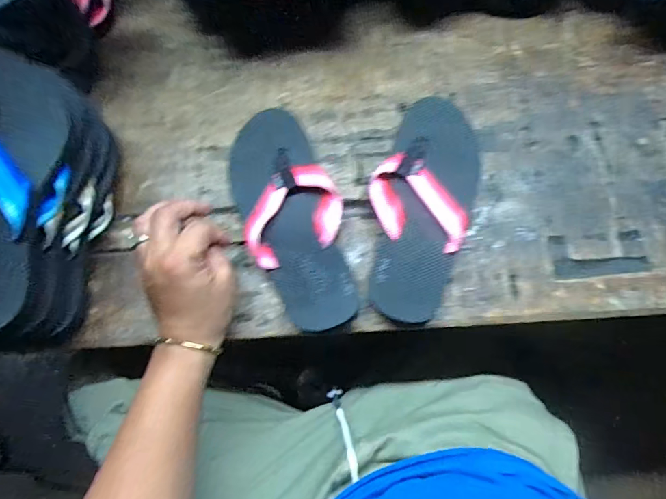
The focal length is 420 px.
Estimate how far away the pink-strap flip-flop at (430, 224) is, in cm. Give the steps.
Endpoints: (445, 98), (391, 321)
Real size ~ 23.5 cm
Size in pixels = sqrt((445 - 391)**2 + (321 - 98)**2) = 229 px
Depth = focal length * real size / size in pixels = 420 * 23.5 / 229 = 43.1 cm
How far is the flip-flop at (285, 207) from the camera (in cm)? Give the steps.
Endpoints: (261, 110), (325, 331)
Real size ~ 23.4 cm
Size in pixels = sqrt((325 - 261)**2 + (331 - 110)**2) = 230 px
Depth = focal length * real size / size in pixels = 420 * 23.4 / 230 = 42.7 cm
